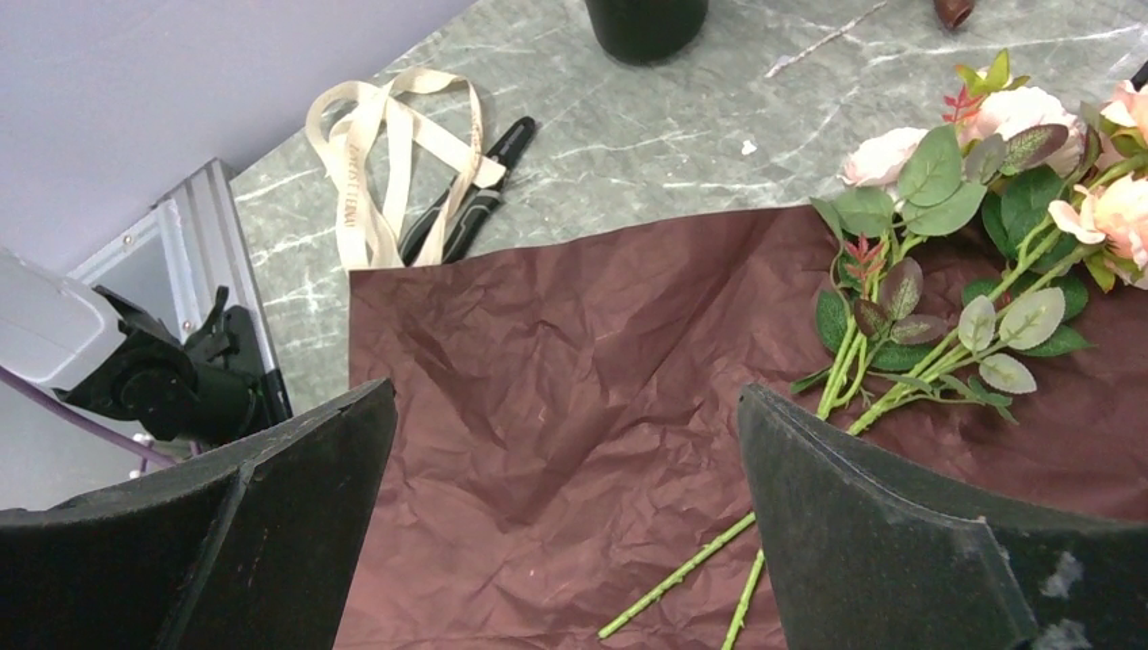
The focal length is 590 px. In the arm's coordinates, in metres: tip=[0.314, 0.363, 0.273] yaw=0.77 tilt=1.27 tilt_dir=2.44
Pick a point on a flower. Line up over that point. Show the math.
Flower: at (879, 159)
Spot straight below the gripper: (703, 492)
Gap right in the image ≈ 0.129 m
Gap up in the image ≈ 0.188 m
Image right, in the arm's axes = (cos(yaw), sin(yaw)) = (cos(0.77), sin(0.77)) = (0.718, 0.696)
Image up, in the arm's axes = (-sin(yaw), cos(yaw)) = (-0.696, 0.718)
Move = gap right · image right + gap up · image up = 0.129 · (0.718, 0.696) + 0.188 · (-0.696, 0.718) = (-0.038, 0.225) m
New position = tip + move = (0.314, 0.363) + (-0.038, 0.225) = (0.276, 0.588) m
Length of the move = √((-0.038)² + 0.225²) = 0.228 m
Lined up before moving (within 0.02 m)? 0.228 ≥ 0.02, so no
